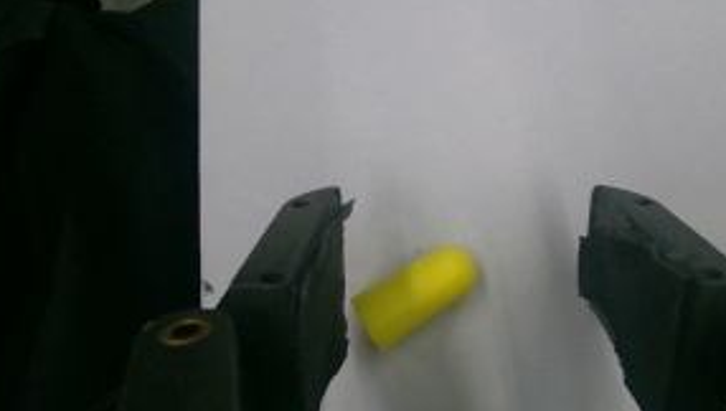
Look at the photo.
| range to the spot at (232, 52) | 14.2 centimeters |
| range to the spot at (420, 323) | 10.9 centimeters |
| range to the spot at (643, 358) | 7.2 centimeters |
